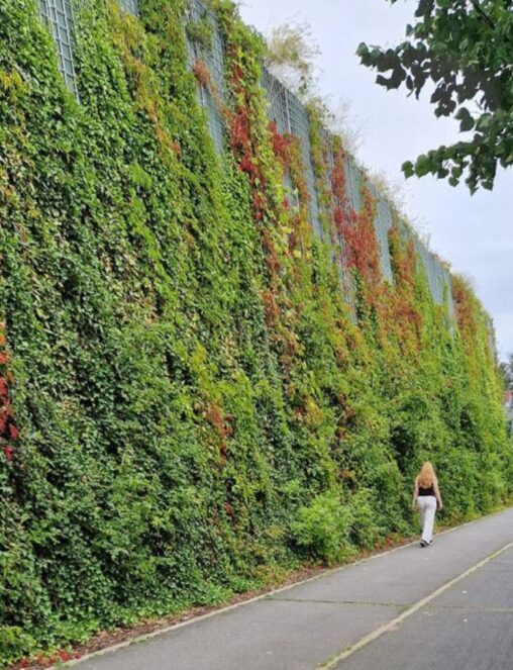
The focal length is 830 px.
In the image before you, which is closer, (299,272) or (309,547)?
(309,547)

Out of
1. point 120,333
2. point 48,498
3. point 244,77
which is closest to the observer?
point 48,498

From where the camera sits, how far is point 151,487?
28.3 feet

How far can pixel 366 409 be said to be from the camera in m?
17.1

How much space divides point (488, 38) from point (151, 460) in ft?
18.7

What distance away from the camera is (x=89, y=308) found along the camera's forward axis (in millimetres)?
8797

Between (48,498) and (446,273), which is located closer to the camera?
(48,498)

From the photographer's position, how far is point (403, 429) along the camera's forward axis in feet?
63.2

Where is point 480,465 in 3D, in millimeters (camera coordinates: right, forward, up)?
(7607, 28156, -4430)

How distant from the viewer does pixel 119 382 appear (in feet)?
29.3

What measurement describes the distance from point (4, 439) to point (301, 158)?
40.8 ft

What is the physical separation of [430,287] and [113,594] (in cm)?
2464

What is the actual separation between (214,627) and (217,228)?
6.41 m

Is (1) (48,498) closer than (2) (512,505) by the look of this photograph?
Yes

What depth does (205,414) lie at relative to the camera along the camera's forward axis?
10680 millimetres

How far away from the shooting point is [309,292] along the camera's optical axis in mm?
16656

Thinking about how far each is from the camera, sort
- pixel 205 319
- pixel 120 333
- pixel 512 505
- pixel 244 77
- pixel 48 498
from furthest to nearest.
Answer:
1. pixel 512 505
2. pixel 244 77
3. pixel 205 319
4. pixel 120 333
5. pixel 48 498

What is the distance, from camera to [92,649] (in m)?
6.89

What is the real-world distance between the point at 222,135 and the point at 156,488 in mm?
7257

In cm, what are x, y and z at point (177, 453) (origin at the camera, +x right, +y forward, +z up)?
(-91, 948, -135)

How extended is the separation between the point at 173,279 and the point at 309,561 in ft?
16.1

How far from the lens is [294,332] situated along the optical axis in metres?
15.2

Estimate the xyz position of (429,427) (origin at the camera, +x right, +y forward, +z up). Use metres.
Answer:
(4.28, 20.45, -2.30)
